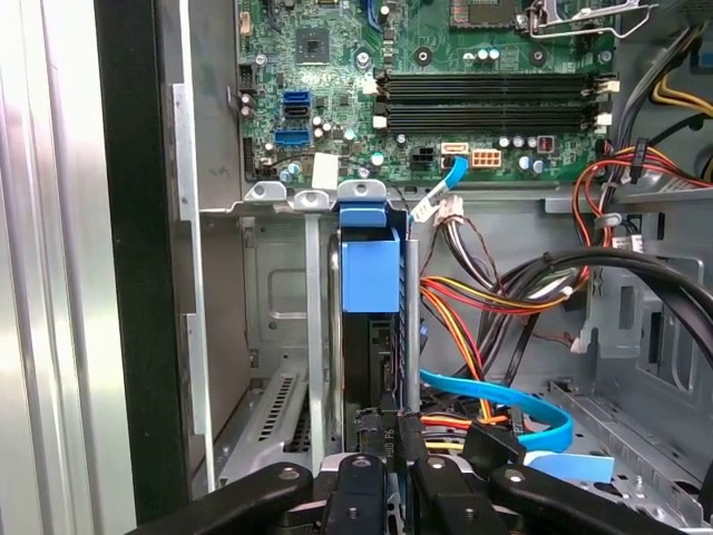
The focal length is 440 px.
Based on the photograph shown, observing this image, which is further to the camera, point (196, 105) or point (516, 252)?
point (516, 252)

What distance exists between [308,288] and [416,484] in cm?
8.1

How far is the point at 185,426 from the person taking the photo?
0.153m

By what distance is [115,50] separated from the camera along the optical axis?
13.5cm

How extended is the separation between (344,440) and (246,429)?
0.246ft

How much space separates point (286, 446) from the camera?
0.694 feet

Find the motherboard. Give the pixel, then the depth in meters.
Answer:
(446, 78), 0.282 meters

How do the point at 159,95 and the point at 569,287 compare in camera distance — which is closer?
the point at 159,95

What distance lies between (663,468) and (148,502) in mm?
235

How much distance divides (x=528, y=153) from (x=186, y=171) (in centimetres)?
22.8

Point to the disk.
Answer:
[368, 336]

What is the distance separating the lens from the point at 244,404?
270 mm

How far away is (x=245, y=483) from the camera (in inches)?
4.00

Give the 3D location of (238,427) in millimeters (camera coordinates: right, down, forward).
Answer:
(-64, 85, 241)

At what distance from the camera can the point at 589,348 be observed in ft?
1.056

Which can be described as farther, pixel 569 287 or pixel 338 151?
pixel 338 151

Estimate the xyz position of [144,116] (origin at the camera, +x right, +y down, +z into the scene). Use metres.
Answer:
(-0.067, -0.049, 0.138)

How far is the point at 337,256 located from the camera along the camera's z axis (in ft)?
0.553

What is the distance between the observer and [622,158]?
0.264 m
